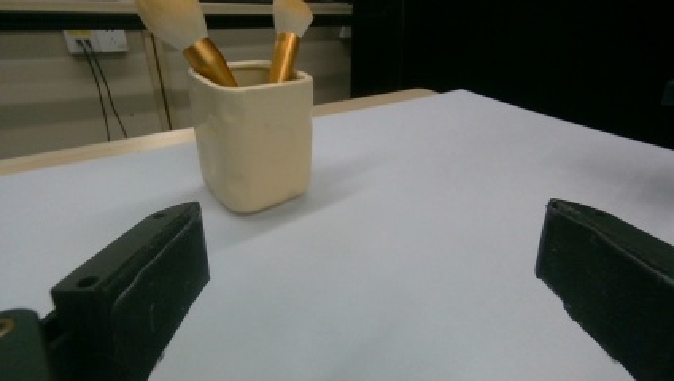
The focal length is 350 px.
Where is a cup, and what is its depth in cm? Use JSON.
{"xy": [251, 116], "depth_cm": 24.6}
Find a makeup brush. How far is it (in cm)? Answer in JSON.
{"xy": [172, 18], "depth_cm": 23.8}
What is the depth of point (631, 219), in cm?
32.6
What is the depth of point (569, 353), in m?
0.199
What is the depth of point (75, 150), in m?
0.424
